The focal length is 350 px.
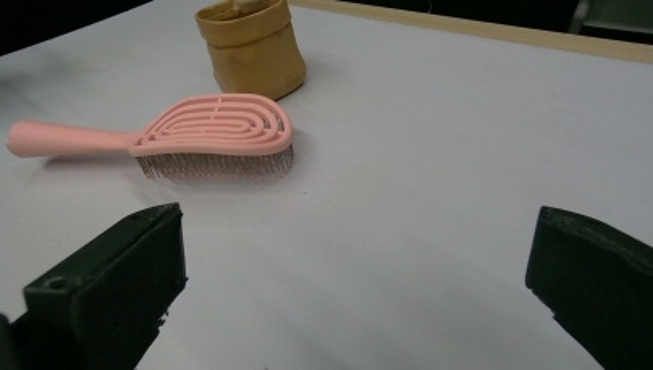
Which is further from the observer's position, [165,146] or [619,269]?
[165,146]

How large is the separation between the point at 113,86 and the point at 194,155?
21.8 cm

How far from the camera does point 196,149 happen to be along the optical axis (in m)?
0.223

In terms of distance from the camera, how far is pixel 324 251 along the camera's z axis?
20.1 cm

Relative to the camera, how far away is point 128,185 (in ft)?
0.858

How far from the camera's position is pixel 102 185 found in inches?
10.43

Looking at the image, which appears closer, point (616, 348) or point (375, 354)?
point (616, 348)

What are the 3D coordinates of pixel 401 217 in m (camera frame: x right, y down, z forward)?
(0.045, 0.020, 0.213)

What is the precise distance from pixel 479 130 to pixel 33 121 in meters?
0.344

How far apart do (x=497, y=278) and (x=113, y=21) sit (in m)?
0.649

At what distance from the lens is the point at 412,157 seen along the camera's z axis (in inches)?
9.87

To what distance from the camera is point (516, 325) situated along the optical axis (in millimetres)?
160

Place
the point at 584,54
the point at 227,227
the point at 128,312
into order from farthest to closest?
the point at 584,54 → the point at 227,227 → the point at 128,312

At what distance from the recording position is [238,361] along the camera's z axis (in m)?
0.161

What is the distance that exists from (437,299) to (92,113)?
0.362 meters

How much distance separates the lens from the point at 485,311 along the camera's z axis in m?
0.166

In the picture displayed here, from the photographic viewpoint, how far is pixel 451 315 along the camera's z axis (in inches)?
6.55

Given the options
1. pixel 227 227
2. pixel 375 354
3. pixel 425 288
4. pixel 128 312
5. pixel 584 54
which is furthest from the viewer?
pixel 584 54

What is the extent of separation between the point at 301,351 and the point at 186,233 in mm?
108

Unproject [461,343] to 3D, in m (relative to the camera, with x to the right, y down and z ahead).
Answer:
(0.060, 0.071, 0.157)

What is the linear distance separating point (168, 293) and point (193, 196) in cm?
17.7

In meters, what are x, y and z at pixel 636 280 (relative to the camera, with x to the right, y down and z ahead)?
(0.056, 0.017, 0.064)

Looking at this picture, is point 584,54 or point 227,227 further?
point 584,54
